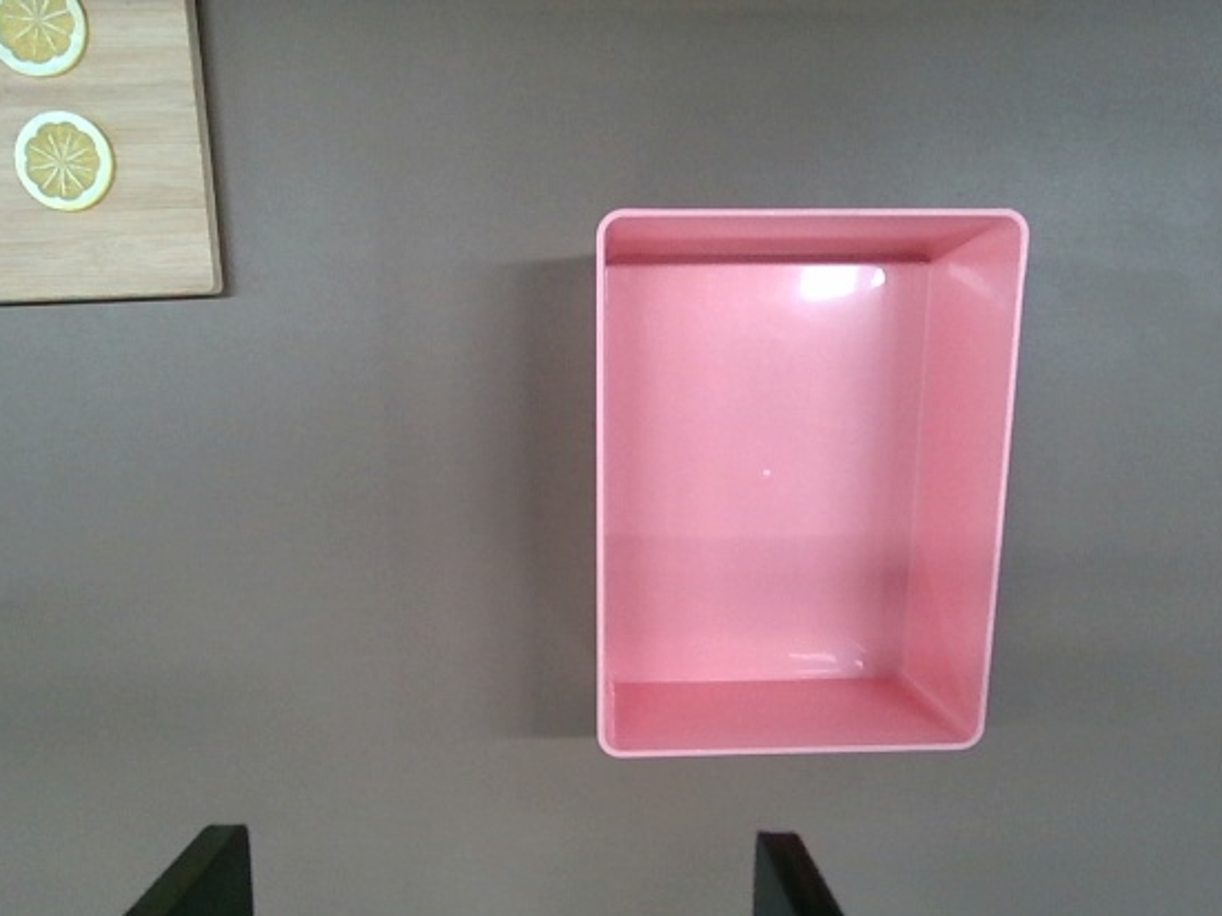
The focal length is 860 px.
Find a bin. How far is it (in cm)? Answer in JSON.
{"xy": [806, 475], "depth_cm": 59.3}
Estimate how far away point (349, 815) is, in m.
0.64
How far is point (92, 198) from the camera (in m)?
0.54
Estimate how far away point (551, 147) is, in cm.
55.0
